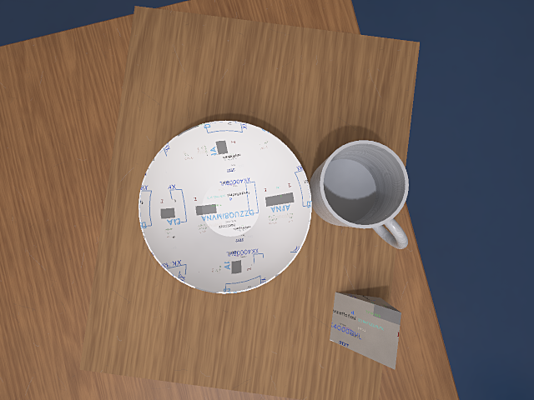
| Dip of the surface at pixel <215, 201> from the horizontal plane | 0 degrees |
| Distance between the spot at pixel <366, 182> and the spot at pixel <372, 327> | 6.0 inches |
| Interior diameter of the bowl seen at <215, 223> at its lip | 6.5 inches |
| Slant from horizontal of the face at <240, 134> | 52 degrees |
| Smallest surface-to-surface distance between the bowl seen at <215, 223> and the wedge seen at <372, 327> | 3.4 inches |
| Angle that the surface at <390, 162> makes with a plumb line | 0 degrees |
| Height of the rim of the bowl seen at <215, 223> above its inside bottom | 2.2 inches |
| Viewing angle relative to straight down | 3 degrees |
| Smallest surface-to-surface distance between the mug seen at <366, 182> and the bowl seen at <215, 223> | 0.2 inches |
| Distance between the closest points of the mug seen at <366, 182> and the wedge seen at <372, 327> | 2.3 inches |
